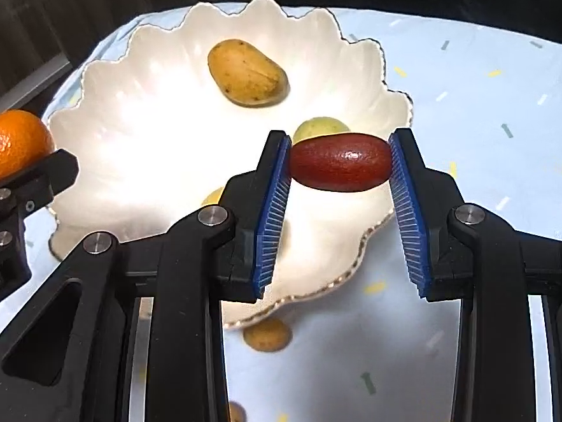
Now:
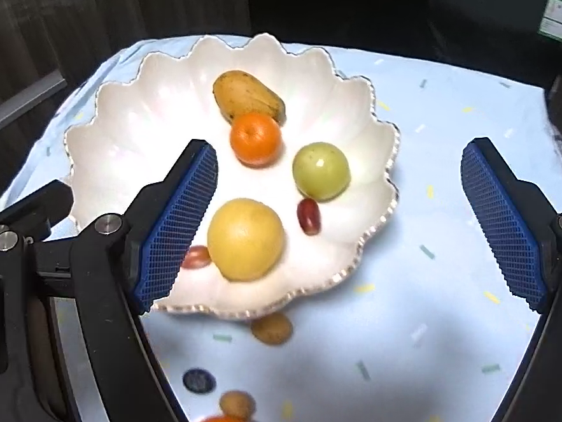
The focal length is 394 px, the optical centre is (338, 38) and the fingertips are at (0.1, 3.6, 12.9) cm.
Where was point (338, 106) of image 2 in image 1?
[344, 74]
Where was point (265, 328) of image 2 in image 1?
[256, 336]
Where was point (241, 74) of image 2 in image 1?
[237, 43]
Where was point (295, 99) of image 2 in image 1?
[297, 68]
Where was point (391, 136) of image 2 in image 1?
[403, 107]
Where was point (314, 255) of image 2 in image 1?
[313, 250]
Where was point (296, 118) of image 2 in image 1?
[298, 89]
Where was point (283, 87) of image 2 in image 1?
[284, 55]
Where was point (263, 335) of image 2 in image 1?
[255, 342]
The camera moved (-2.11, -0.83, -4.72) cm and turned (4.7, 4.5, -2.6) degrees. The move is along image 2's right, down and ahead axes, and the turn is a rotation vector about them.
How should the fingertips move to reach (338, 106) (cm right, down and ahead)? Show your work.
Same point in image 1: (344, 74)
Lens distortion: small
Corrected for the turn = (344, 74) rotated by (-4.7, -4.5, 2.6) degrees = (311, 107)
Disparity in x = 311 - 338 = -27 px
Pixels from centre = 311 - 338 = -27 px
Depth = (focal length · move right - pixels from centre · move ahead) / disparity = (394 · (-2.11) - (-27) · (-4.72)) / (-27) = (-831.34 - 127.44) / (-27) = -958.78 / (-27) = 35.5 cm
Right of the camera = (x - centre x) · depth / focal length = (338 - 338) · 35.5 / 394 = 0.0 cm
Down from the camera = (y - centre y) · depth / focal length = (106 - 38) · 35.5 / 394 = 6.1 cm
From the fingertips = (right, down, depth) - fingertips = (0.0, 6.1, 35.5) - (0.1, 3.6, 12.9) = (-0.1, 2.5, 22.6) cm
Between the fingers? no
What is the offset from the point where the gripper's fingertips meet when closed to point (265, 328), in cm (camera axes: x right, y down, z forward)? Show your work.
Same point in image 1: (256, 336)
Lens distortion: too large to triangulate
Depth by eye ≈ 20.8 cm
Right of the camera ≈ -4.9 cm
Down from the camera ≈ 19.5 cm
From the fingertips = (right, down, depth) - fingertips = (-4.9, 19.5, 20.8) - (0.1, 3.6, 12.9) = (-5.0, 15.9, 7.9) cm
Between the fingers? no
